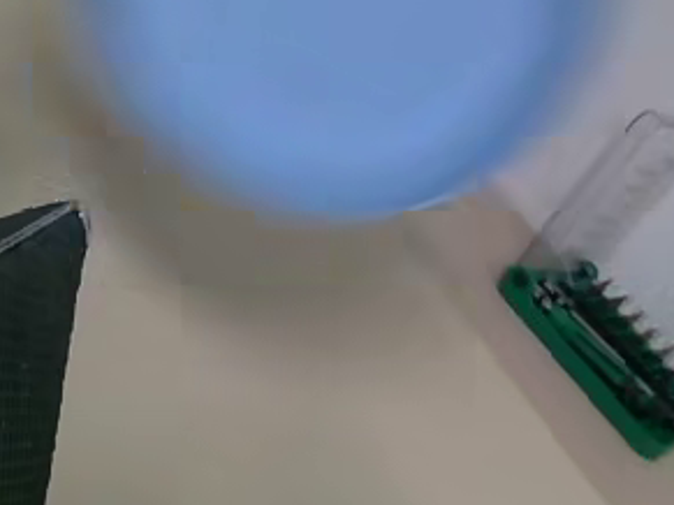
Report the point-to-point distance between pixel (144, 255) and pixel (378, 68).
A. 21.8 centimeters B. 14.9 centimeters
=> B.
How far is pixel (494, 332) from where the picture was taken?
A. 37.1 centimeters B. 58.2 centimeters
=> B.
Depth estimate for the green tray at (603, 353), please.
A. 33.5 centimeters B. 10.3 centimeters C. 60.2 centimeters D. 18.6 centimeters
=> C.
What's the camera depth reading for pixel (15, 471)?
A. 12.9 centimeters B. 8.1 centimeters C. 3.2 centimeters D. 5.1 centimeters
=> B.
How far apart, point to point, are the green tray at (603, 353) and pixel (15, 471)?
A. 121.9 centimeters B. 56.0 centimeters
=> B.
